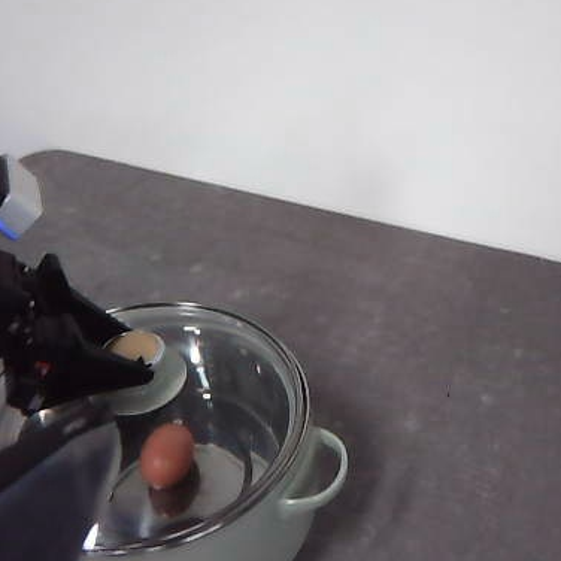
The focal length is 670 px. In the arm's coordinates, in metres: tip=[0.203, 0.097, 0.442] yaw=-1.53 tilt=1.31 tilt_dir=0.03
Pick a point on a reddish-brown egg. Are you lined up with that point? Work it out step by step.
Reddish-brown egg: pixel (166, 454)
Spot straight below the gripper: below the picture
Gap right in the picture ≈ -0.123 m
Gap up in the picture ≈ 0.265 m
Picture right, in the arm's axes = (cos(yaw), sin(yaw)) = (cos(-1.53), sin(-1.53)) = (0.041, -0.999)
Picture up, in the arm's axes = (-sin(yaw), cos(yaw)) = (0.999, 0.041)
Move = gap right * picture right + gap up * picture up = -0.123 * (0.041, -0.999) + 0.265 * (0.999, 0.041) = (0.260, 0.134) m
New position = tip + move = (0.203, 0.097) + (0.260, 0.134) = (0.463, 0.231) m
Distance to move = sqrt(0.260^2 + 0.134^2) = 0.292 m
Lined up (within 0.02 m)? 0.292 >= 0.02, so no
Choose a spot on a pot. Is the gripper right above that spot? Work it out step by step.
Pot: pixel (230, 560)
Spot straight below the gripper: below the picture
Gap right in the picture ≈ -0.059 m
Gap up in the picture ≈ 0.171 m
Picture right, in the arm's axes = (cos(yaw), sin(yaw)) = (cos(-1.53), sin(-1.53)) = (0.041, -0.999)
Picture up, in the arm's axes = (-sin(yaw), cos(yaw)) = (0.999, 0.041)
Move = gap right * picture right + gap up * picture up = -0.059 * (0.041, -0.999) + 0.171 * (0.999, 0.041) = (0.168, 0.066) m
New position = tip + move = (0.203, 0.097) + (0.168, 0.066) = (0.371, 0.163) m
Distance to move = sqrt(0.168^2 + 0.066^2) = 0.180 m
Lined up (within 0.02 m)? 0.180 >= 0.02, so no
